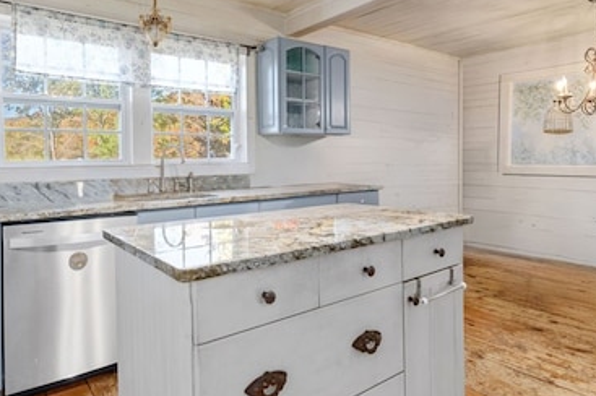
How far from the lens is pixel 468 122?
5.54 metres

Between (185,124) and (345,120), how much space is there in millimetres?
1432

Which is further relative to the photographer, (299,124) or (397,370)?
(299,124)

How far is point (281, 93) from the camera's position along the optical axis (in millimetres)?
3465

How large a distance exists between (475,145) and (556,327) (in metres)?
2.90

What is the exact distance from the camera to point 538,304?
3.56 metres

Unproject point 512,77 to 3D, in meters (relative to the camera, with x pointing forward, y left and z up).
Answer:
(5.00, -2.50, 1.44)

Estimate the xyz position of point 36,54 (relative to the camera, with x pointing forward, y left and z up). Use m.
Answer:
(2.56, 1.66, 0.91)

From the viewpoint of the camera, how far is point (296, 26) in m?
3.70

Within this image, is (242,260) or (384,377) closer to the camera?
(242,260)

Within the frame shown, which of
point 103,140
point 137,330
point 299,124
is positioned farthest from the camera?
point 299,124

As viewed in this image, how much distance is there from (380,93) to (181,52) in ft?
7.55

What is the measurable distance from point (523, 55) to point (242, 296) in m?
4.99

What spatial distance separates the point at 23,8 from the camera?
247cm

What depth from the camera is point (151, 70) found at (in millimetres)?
3067

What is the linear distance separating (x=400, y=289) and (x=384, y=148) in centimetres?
330

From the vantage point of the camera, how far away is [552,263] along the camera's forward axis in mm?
4799

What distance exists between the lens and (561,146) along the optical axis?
4.75 metres

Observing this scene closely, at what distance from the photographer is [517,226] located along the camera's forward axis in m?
5.17

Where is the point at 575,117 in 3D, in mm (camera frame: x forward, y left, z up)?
(4592, -2936, 872)

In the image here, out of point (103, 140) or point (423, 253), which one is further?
point (103, 140)

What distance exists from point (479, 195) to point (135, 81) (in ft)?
14.3

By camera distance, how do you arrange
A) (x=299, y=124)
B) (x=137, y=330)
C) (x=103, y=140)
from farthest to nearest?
1. (x=299, y=124)
2. (x=103, y=140)
3. (x=137, y=330)
